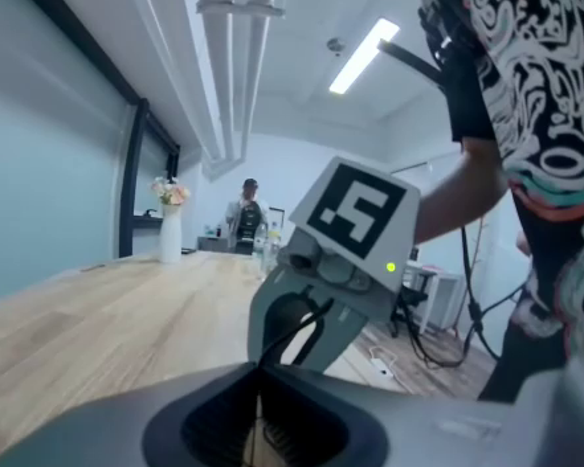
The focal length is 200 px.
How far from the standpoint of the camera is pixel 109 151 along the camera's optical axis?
3.059 feet

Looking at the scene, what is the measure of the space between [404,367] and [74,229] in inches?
101.55

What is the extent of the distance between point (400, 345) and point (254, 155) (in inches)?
135.34

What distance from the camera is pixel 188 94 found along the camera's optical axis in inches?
55.87

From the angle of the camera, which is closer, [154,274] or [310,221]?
[310,221]

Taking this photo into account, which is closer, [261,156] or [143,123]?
[143,123]

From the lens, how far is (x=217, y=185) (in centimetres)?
316.3

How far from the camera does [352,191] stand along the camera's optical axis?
14.2 cm

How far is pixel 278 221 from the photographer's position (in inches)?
120.96

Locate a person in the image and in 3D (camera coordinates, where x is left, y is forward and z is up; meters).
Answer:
(248, 211), at (0.497, 2.281, 0.268)

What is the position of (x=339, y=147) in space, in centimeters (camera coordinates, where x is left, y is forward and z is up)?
(-91.7, 376.2, 163.0)

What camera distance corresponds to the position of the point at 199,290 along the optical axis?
1.478 ft

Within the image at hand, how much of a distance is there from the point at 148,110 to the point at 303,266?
181.3cm

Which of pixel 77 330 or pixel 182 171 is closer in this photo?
pixel 77 330

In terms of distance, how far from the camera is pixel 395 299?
13.8 centimetres

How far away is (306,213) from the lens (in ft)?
0.52

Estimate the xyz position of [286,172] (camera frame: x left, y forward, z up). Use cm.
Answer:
(7.7, 348.0, 105.8)

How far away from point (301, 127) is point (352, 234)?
395.2 cm
